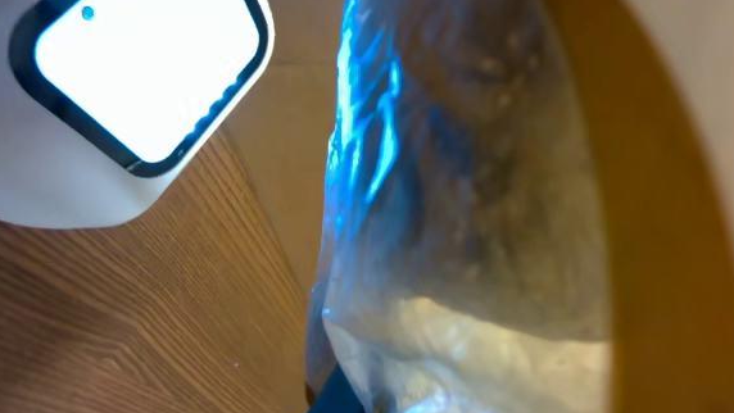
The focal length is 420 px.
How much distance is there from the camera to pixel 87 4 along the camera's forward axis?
4.58 inches

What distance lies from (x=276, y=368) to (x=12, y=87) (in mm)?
396

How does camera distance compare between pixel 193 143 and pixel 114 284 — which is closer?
pixel 193 143

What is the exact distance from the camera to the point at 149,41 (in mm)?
136

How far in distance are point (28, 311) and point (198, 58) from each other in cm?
13.4

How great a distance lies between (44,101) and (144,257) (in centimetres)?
14.5

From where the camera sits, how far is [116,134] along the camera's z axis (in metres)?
0.140

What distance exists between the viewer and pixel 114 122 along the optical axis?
5.41 inches

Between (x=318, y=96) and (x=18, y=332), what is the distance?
0.216m

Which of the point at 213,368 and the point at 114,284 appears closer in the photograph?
the point at 114,284

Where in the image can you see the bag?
(486, 205)

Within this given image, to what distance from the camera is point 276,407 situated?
1.515ft

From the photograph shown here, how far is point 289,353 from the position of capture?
18.97 inches

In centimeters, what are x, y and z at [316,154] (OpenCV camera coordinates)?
(-4.3, -4.5, 36.4)

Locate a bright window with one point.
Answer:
(141, 69)

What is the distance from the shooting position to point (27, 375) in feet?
0.616

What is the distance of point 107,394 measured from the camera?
0.757 feet

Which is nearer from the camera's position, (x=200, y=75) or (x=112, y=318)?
(x=200, y=75)

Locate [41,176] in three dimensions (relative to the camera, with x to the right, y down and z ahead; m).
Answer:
(-0.103, -0.010, 0.134)
